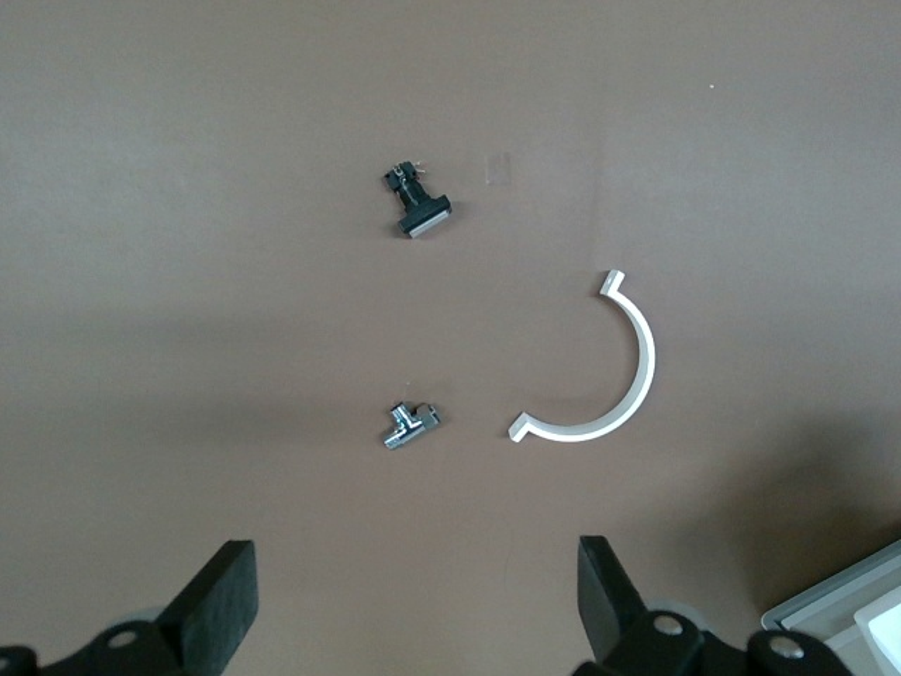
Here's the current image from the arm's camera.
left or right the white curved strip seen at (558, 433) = right
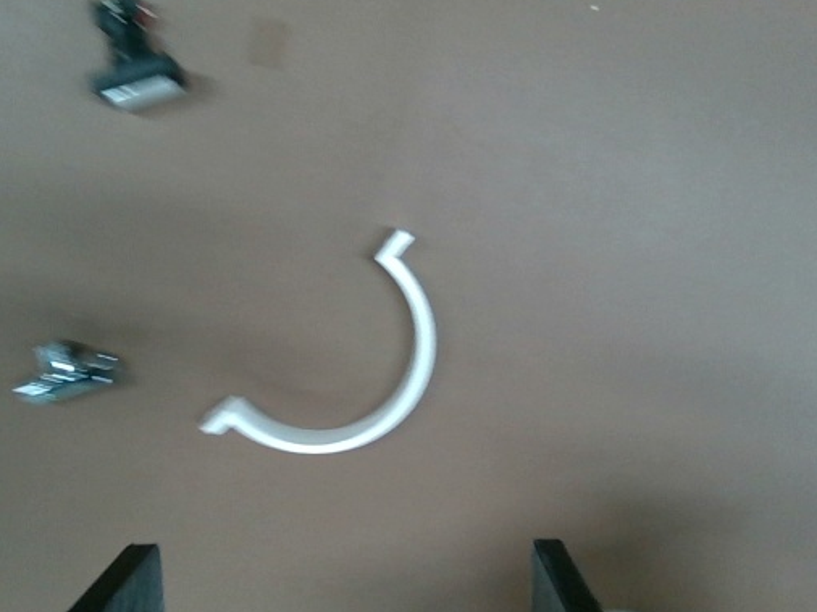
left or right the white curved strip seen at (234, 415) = left
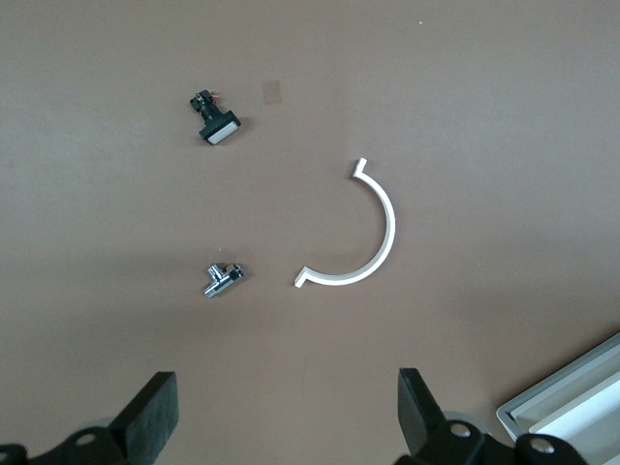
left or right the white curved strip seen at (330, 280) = right
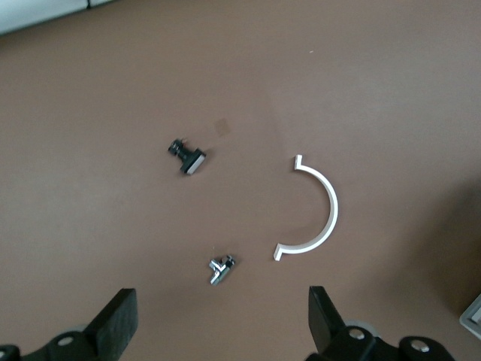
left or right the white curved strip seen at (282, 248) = right
